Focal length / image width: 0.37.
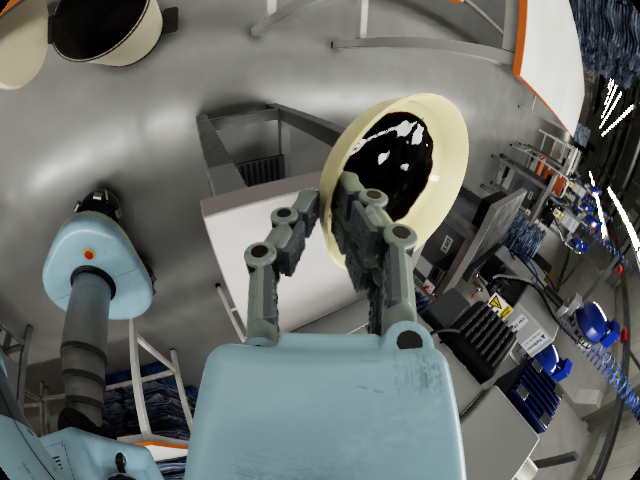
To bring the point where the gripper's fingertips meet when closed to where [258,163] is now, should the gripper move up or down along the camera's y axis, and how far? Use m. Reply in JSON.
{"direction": "up", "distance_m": 0.241}

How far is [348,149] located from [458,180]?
140 millimetres

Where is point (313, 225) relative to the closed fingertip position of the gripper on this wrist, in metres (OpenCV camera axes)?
(-0.008, 0.011, -0.006)

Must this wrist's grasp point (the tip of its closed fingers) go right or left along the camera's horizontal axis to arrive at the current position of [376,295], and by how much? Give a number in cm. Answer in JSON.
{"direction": "right", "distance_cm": 2.1}

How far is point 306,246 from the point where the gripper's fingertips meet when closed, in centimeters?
11.5

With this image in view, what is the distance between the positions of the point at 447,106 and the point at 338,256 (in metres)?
0.133

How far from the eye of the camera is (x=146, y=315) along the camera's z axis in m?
1.071

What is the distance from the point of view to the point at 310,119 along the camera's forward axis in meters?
0.553

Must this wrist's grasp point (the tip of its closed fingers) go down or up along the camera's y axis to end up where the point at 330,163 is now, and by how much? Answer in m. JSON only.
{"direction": "up", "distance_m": 0.024}

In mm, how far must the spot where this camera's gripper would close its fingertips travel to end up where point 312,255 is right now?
131

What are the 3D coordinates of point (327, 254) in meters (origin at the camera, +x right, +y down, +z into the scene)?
(0.009, 0.017, 0.282)

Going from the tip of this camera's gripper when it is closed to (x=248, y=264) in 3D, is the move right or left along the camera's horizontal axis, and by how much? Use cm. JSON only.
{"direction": "left", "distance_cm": 3.5}

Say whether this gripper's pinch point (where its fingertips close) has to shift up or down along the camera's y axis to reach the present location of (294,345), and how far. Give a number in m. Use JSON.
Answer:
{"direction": "down", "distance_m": 0.047}

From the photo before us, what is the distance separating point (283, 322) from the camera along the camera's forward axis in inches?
12.93

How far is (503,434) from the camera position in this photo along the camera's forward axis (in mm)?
176

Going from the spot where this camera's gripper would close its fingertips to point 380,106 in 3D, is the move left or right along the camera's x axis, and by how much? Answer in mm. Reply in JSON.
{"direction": "right", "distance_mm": 30}

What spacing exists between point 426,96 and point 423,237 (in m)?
0.140

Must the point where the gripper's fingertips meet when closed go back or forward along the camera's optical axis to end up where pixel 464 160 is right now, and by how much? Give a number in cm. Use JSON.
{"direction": "forward", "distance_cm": 2.9}

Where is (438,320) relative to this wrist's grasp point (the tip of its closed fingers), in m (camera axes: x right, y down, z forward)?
(0.193, 0.153, 0.199)

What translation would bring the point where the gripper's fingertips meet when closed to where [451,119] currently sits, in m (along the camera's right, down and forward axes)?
(0.096, -0.073, 0.000)
